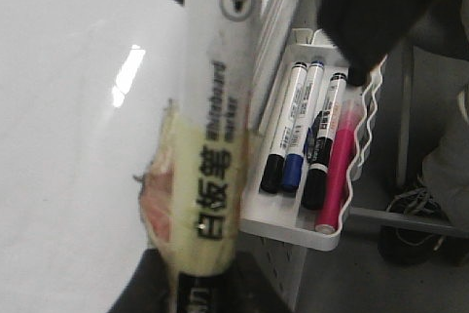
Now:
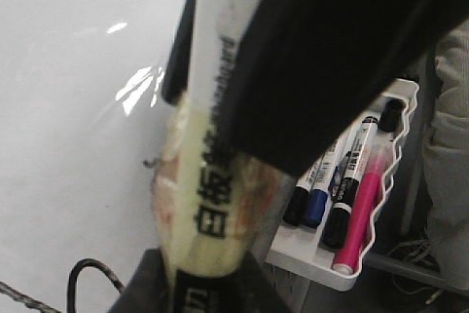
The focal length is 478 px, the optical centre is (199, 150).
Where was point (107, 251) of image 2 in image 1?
[50, 245]
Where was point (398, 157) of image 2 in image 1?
[372, 109]
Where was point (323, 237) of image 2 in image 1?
[303, 200]
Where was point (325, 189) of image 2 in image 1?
[300, 153]
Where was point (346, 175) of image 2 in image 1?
[319, 134]
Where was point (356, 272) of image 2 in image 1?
[337, 230]
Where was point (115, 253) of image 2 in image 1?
[61, 246]
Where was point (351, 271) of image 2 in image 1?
[333, 230]
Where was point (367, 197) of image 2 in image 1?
[342, 154]
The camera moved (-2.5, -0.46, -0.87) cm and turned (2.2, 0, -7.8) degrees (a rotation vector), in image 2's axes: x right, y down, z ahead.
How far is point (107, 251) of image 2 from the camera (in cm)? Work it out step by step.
Match in image 1: (50, 245)
Lens distortion: small
With the camera's turn undone = (50, 245) rotated by (-2.2, 0, 7.8) degrees = (36, 243)
Parallax in x = 36 - 107 = -71 px
Pixels from centre = 36 - 199 = -163 px
Depth = (focal length × move right - pixels from centre × move ahead) / parallax = (478 × (-2.5) - (-163) × (-0.87)) / (-71) = (-1195 - 141.81) / (-71) = -1336.81 / (-71) = 18.8 cm
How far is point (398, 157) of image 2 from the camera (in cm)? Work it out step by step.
Match in image 1: (372, 109)
Lens distortion: small
With the camera's turn undone = (372, 109) rotated by (-2.2, 0, 7.8) degrees = (374, 151)
Parallax in x = 374 - 398 = -24 px
Pixels from centre = 374 - 199 = 175 px
Depth = (focal length × move right - pixels from centre × move ahead) / parallax = (478 × (-2.5) - 175 × (-0.87)) / (-24) = (-1195 - (-152.25)) / (-24) = -1042.75 / (-24) = 43.4 cm
